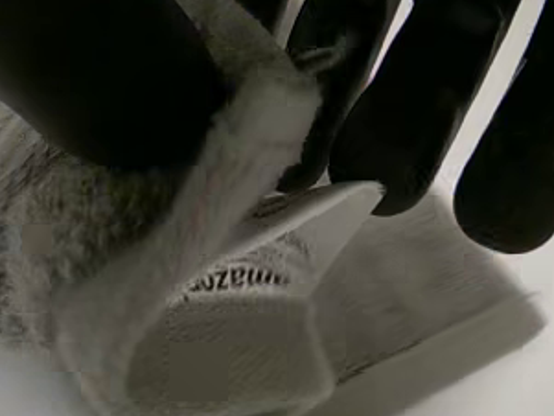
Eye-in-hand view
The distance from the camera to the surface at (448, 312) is 31 centimeters.
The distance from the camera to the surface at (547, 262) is 36 centimeters.
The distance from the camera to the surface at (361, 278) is 31 centimeters.
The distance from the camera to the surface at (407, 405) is 27 centimeters.
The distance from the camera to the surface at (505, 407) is 29 centimeters.
